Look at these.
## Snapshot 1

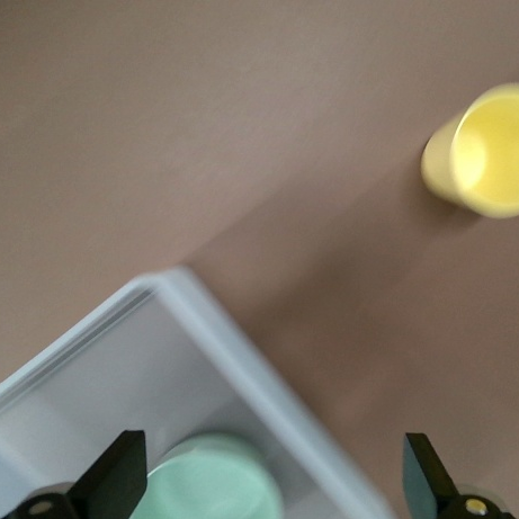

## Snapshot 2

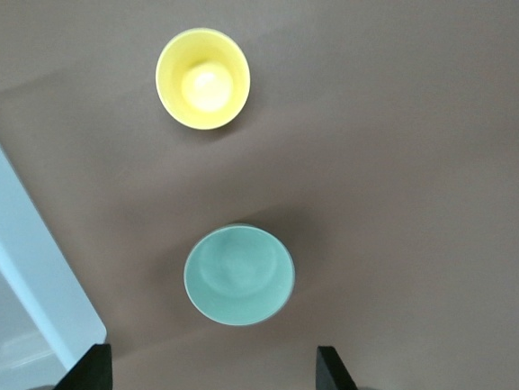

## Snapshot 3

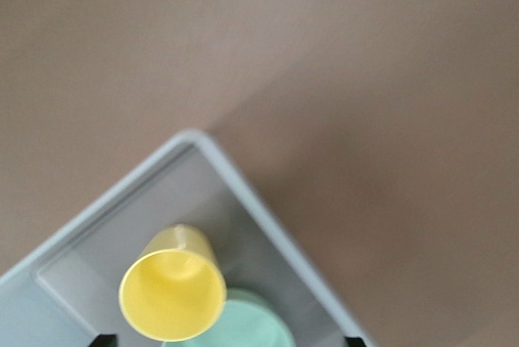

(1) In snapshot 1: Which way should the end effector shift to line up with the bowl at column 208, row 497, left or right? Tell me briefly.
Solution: Should be left.
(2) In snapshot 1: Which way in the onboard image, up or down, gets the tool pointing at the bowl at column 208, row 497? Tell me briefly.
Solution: Down in the wrist-cam view.
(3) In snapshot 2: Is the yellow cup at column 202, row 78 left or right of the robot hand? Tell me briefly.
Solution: Left, that's it.
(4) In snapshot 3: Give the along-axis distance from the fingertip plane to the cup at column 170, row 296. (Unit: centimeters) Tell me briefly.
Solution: That'd be 16.7 centimetres.
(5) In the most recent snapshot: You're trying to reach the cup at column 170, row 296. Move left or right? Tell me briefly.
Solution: Looks like left.
